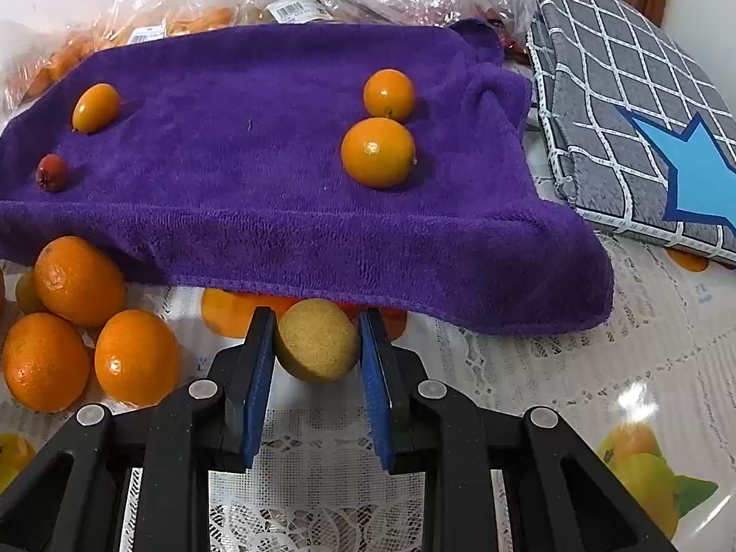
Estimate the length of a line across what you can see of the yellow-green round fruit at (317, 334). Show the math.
Actual size ≈ 2.6 cm
Opposite edges: (317, 299), (317, 382)
Size in pixels = 382 - 299 = 83 px
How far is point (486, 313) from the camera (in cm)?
12.1
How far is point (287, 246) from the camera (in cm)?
13.1
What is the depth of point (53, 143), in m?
0.238
